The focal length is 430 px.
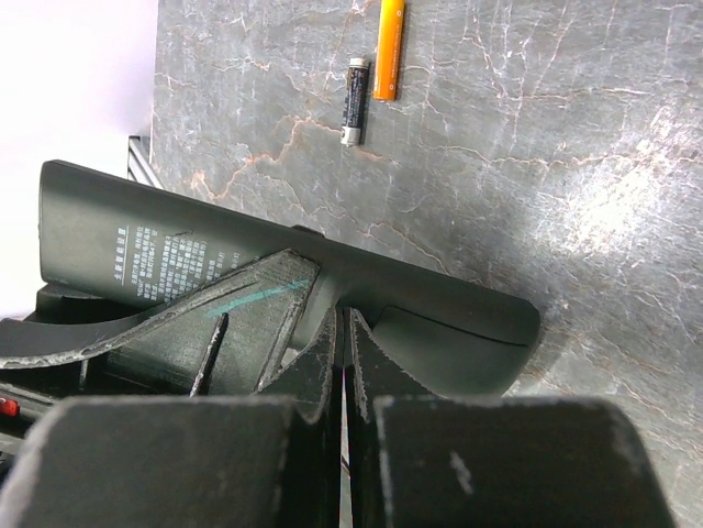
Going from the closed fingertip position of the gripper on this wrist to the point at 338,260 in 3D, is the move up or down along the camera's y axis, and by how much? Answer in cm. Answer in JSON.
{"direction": "up", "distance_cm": 2.0}

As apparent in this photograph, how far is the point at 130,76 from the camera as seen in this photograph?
0.503 metres

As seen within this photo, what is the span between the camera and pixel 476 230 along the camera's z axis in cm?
18.1

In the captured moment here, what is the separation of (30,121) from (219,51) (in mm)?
288

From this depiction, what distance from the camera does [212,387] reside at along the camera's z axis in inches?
6.21

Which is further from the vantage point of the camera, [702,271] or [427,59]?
[427,59]

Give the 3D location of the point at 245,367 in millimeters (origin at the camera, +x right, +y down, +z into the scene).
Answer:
(-38, 38, 158)

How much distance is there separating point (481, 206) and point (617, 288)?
0.194 feet

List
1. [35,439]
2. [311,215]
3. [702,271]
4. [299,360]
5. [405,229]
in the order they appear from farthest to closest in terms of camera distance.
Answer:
[311,215]
[405,229]
[702,271]
[299,360]
[35,439]

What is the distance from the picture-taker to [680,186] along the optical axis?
0.413ft

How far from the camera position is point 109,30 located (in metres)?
0.462

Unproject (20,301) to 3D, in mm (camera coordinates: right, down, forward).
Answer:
(-461, 52, 594)

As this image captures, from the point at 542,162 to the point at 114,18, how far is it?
497mm

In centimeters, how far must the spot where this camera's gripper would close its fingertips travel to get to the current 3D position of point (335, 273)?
1.5

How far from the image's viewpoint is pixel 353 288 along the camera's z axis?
150 mm

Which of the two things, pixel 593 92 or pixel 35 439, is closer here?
pixel 35 439

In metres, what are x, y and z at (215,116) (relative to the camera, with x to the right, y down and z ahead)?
(-0.111, -0.123, 0.356)

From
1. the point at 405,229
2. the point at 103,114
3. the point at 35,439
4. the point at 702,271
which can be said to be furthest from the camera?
the point at 103,114

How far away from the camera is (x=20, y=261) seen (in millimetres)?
562

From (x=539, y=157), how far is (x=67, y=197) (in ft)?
0.539

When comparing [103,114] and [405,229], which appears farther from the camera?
[103,114]

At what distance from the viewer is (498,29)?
16.1cm

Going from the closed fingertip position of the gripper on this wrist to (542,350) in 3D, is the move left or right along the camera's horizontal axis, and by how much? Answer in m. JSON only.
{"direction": "right", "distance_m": 0.077}

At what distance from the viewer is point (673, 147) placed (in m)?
0.126

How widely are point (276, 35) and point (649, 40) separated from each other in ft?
0.705

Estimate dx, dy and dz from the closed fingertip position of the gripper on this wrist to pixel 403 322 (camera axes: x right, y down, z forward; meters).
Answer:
(0.021, 0.002, 0.002)
